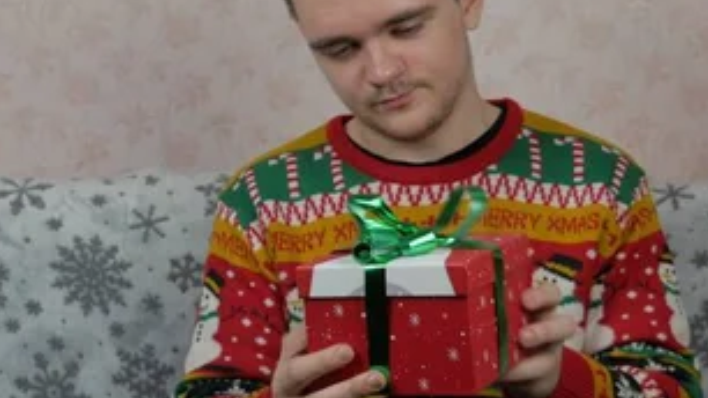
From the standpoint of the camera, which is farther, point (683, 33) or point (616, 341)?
point (683, 33)

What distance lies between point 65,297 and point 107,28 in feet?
1.50

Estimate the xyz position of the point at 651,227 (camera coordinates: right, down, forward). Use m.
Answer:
(0.29, 0.03, 1.73)

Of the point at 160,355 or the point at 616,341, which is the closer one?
the point at 616,341

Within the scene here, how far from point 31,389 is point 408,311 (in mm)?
965

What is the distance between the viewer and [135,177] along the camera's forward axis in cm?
218

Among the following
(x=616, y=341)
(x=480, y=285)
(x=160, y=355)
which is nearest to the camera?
(x=480, y=285)

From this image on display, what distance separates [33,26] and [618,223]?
1.04m

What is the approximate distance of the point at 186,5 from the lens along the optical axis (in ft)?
7.84

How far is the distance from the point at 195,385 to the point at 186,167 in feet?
2.54

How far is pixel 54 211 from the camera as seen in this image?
216cm

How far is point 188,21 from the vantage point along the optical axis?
2.39 m

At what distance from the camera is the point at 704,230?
2.05 meters

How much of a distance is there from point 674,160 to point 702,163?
1.4 inches

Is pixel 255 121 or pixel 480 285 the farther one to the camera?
pixel 255 121

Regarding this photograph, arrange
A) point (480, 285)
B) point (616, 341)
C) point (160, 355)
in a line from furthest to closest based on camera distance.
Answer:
point (160, 355) → point (616, 341) → point (480, 285)

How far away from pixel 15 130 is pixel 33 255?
363 mm

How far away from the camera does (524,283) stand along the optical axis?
136cm

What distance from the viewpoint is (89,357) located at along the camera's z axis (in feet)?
6.92

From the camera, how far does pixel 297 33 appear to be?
2.37m

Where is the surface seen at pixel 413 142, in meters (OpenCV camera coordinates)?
(0.06, -0.06, 1.72)

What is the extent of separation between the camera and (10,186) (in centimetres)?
219

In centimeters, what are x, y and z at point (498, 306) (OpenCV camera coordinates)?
(11, 8, 129)
